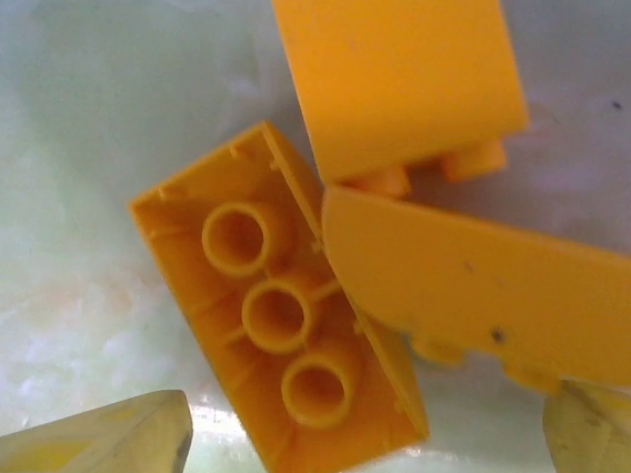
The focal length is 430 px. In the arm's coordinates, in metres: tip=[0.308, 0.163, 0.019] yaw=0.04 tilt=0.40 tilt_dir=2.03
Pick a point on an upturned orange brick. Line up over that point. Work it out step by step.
Upturned orange brick: pixel (278, 314)
Spot straight below the gripper: (366, 406)
Offset right in the picture ~ -0.015 m
Offset up in the picture ~ 0.022 m
Picture right, in the arm's axes = (cos(yaw), sin(yaw)) = (cos(0.04), sin(0.04)) = (0.999, 0.040)
Picture up, in the arm's axes = (-sin(yaw), cos(yaw)) = (-0.040, 0.999)
Move = offset right * picture right + offset up * picture up = -0.015 * (0.999, 0.040) + 0.022 * (-0.040, 0.999) = (-0.016, 0.021) m
Goal = tip + move = (0.308, 0.163) + (-0.016, 0.021) = (0.292, 0.184) m
Length of the move = sqrt((-0.016)**2 + 0.021**2) = 0.026 m
Lined up to begin with (within 0.02 m)? 0.026 >= 0.02, so no
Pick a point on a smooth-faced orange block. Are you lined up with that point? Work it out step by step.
Smooth-faced orange block: pixel (396, 64)
Spot straight below the gripper: (366, 406)
Offset right in the picture ~ 0.011 m
Offset up in the picture ~ 0.064 m
Picture right, in the arm's axes = (cos(yaw), sin(yaw)) = (cos(0.04), sin(0.04)) = (0.999, 0.040)
Picture up, in the arm's axes = (-sin(yaw), cos(yaw)) = (-0.040, 0.999)
Move = offset right * picture right + offset up * picture up = 0.011 * (0.999, 0.040) + 0.064 * (-0.040, 0.999) = (0.008, 0.064) m
Goal = tip + move = (0.308, 0.163) + (0.008, 0.064) = (0.316, 0.227) m
Length of the move = sqrt(0.008**2 + 0.064**2) = 0.064 m
Lined up (within 0.02 m)? 0.064 >= 0.02, so no
